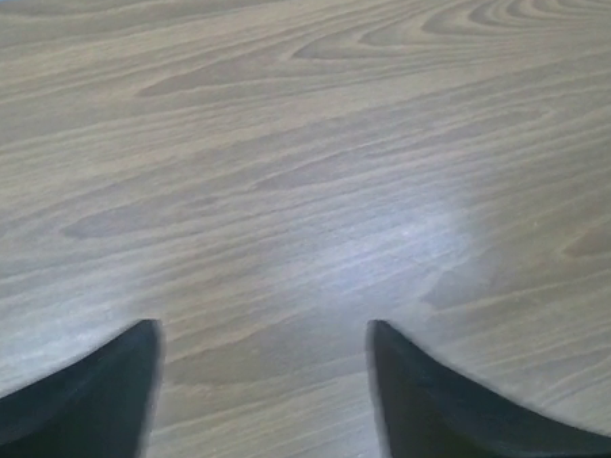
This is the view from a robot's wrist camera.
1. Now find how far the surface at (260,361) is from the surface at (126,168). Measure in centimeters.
13.7cm
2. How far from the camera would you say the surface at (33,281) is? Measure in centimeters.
28.8cm
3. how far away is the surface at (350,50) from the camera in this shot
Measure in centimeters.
35.0cm
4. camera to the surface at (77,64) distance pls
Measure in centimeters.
31.1cm
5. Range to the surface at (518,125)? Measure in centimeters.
36.9cm
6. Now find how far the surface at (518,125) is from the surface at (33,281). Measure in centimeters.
32.3cm
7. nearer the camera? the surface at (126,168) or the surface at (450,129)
The surface at (126,168)
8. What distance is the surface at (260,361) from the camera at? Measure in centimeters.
30.9cm
